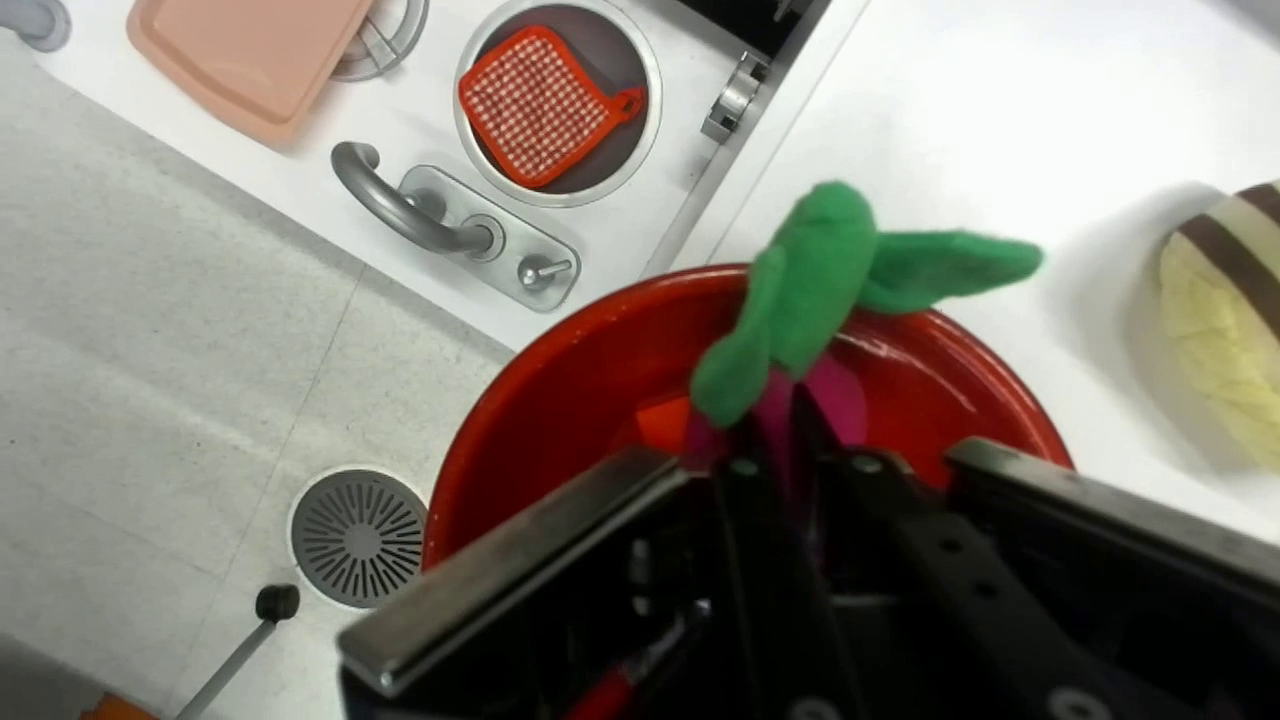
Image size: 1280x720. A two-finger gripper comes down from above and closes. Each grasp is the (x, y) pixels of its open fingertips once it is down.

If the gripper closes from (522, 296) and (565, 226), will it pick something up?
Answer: No

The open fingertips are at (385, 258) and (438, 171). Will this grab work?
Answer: Yes

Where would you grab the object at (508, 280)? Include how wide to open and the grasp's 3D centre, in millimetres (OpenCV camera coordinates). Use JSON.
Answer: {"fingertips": [[368, 245], [414, 151]], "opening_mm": 68, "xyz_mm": [-159, -103, 473]}

